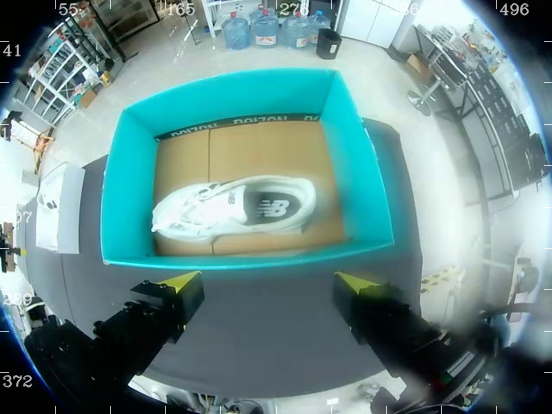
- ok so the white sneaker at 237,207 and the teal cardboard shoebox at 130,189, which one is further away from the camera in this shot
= teal cardboard shoebox
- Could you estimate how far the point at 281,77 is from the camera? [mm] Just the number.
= 242
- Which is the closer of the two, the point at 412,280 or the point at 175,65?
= point at 412,280
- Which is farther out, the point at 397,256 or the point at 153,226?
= point at 397,256
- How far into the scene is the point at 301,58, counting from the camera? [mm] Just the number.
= 1353
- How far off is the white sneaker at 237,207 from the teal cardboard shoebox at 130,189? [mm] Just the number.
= 224
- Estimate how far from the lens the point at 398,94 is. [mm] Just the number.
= 1269
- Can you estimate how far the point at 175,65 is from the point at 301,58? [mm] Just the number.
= 1310
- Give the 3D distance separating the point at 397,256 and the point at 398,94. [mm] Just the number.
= 1943
